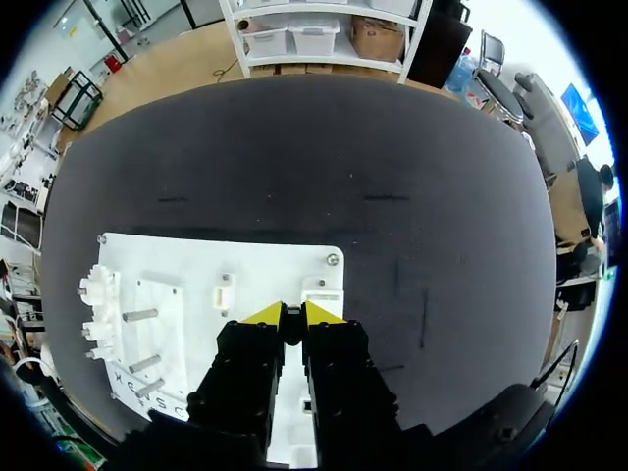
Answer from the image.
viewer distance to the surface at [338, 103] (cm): 20.7
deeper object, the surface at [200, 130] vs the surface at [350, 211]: surface at [200, 130]
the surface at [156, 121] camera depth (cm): 21.9
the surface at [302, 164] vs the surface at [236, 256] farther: surface at [302, 164]
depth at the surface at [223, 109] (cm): 21.3
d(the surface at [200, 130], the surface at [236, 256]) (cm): 16.2
